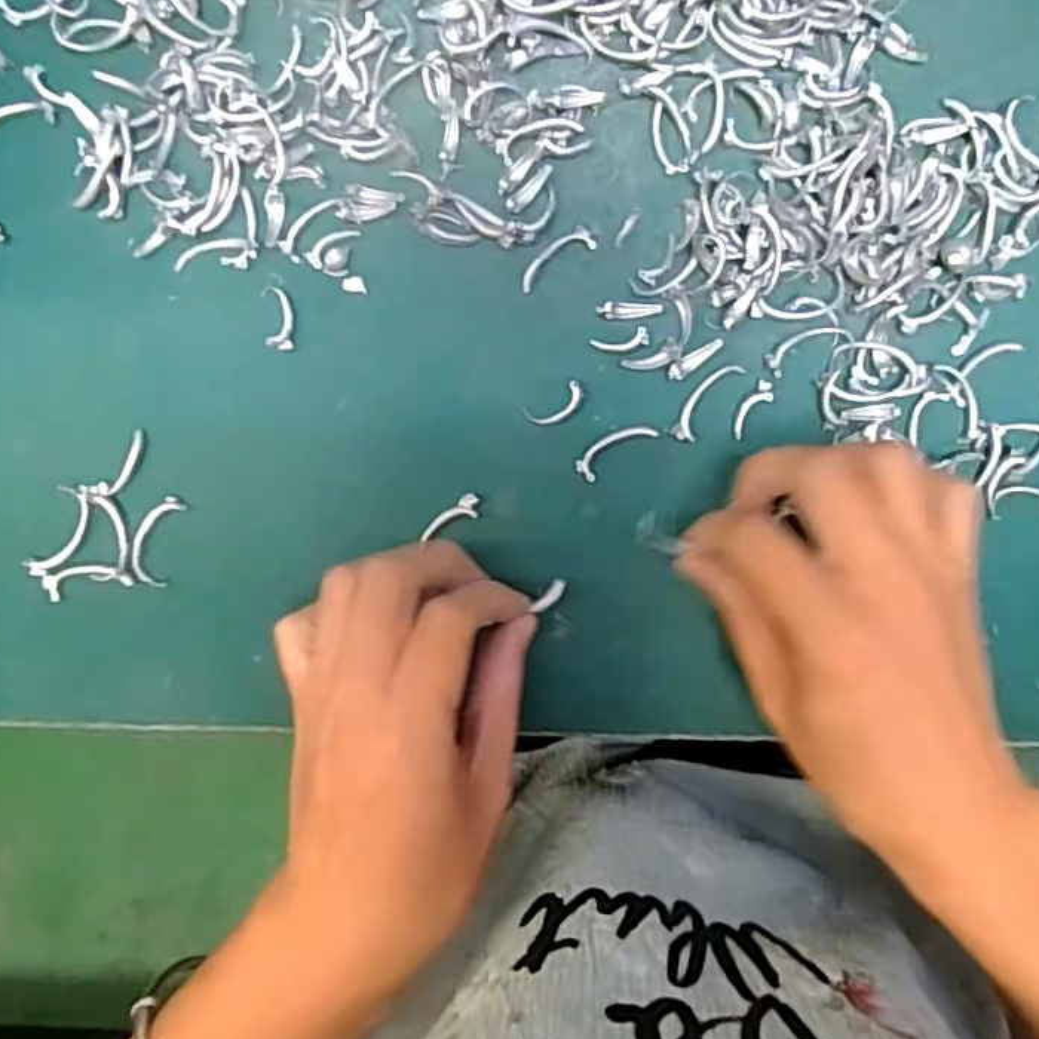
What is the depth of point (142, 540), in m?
0.292
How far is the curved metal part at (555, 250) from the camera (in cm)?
29.3
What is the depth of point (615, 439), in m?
0.292
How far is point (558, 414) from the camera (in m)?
0.292
